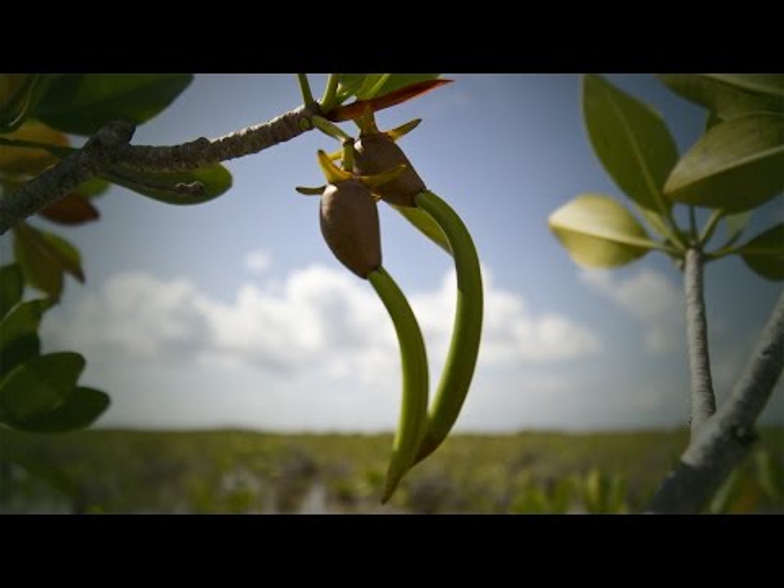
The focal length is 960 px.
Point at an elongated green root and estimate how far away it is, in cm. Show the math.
Location: (461, 324)
Opposite edges: (428, 454), (458, 216)
Apparent size = √((458 - 428)² + (454 - 216)²) = 240 px
True size ≈ 7.2 cm
Distance = focal length × true size / apparent size = 960 × 7.2 / 240 = 28.8 cm
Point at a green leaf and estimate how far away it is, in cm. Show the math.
Location: (106, 98)
Opposite edges: (33, 111), (191, 80)
Apparent size = √((191 - 33)² + (111 - 80)²) = 161 px
True size ≈ 7.8 cm
Distance = focal length × true size / apparent size = 960 × 7.8 / 161 = 46.5 cm
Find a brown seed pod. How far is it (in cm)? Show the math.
Location: (351, 226)
Opposite edges: (340, 182), (365, 276)
Apparent size = √((365 - 340)² + (276 - 182)²) = 97 px
True size ≈ 3.2 cm
Distance = focal length × true size / apparent size = 960 × 3.2 / 97 = 31.7 cm
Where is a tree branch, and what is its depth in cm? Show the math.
Location: (219, 144)
Opposite edges: (124, 165), (317, 113)
Apparent size = √((317 - 124)² + (165 - 113)²) = 200 px
True size ≈ 7.5 cm
Distance = focal length × true size / apparent size = 960 × 7.5 / 200 = 36.0 cm
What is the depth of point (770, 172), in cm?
39.2
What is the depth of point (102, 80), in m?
0.463
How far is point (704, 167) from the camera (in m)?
0.388
